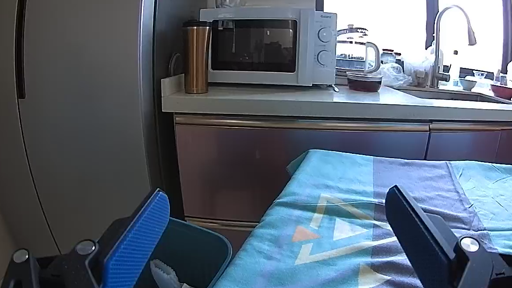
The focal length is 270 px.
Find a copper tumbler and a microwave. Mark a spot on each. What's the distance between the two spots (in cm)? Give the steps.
Copper tumbler: pixel (198, 31), depth ~ 68.6 cm
Microwave: pixel (258, 45), depth ~ 83.6 cm
Difference in the image plane ~ 15.5 cm
Depth difference = 83.6 - 68.6 = 15.0 cm
Distance = sqrt(difference in the image plane**2 + depth difference**2) = sqrt(15.5**2 + 15.0**2) = 21.6 cm
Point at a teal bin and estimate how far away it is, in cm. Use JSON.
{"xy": [198, 253], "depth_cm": 35.8}
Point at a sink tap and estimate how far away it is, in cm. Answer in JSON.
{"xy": [436, 74], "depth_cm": 114.7}
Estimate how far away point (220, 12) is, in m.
0.814
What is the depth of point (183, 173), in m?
0.717
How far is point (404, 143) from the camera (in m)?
0.700
